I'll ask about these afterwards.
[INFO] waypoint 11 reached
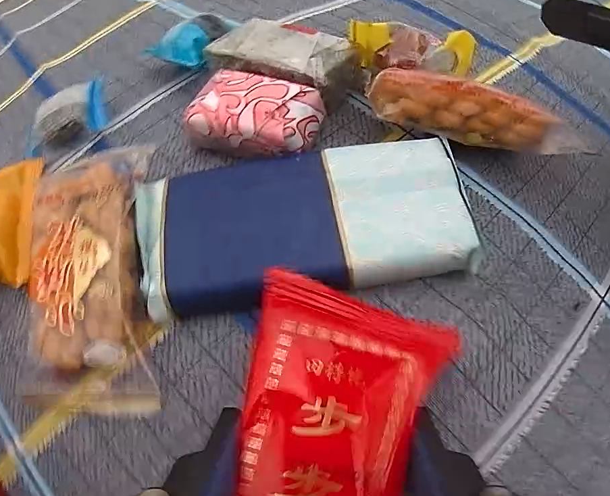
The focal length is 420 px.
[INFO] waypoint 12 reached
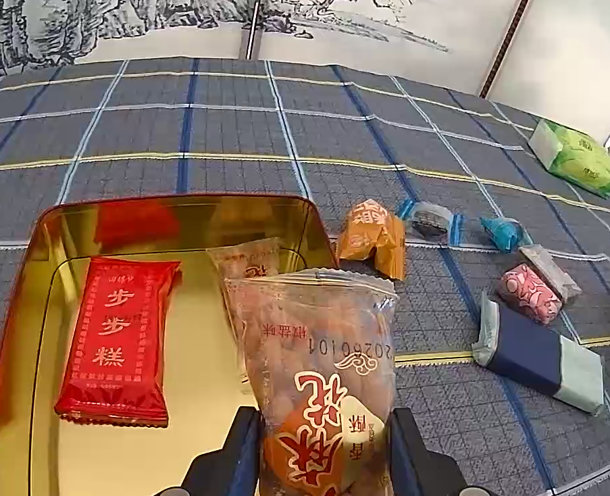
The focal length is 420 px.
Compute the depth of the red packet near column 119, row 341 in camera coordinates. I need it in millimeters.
It's 207 mm away.
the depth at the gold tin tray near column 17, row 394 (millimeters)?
Around 161 mm.
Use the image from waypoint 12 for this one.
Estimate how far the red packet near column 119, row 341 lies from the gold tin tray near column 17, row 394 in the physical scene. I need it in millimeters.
It comes to 65 mm.
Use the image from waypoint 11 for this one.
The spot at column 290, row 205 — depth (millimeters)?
Close to 135 mm.
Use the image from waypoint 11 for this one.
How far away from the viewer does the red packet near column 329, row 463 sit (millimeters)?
Approximately 93 mm.
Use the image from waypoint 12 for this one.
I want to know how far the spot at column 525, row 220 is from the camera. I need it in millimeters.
I'd estimate 408 mm.
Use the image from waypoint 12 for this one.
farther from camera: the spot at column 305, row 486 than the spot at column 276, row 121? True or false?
False.
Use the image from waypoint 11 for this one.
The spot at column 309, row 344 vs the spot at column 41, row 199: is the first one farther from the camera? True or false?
False.
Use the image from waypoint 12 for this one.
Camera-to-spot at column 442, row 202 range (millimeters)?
That's 392 mm.
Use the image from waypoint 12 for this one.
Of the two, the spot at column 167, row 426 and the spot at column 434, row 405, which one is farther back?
It would be the spot at column 434, row 405.
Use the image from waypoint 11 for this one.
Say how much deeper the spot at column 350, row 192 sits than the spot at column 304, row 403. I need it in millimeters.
The gap is 37 mm.
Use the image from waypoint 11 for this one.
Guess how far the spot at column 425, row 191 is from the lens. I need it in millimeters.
Estimated at 136 mm.
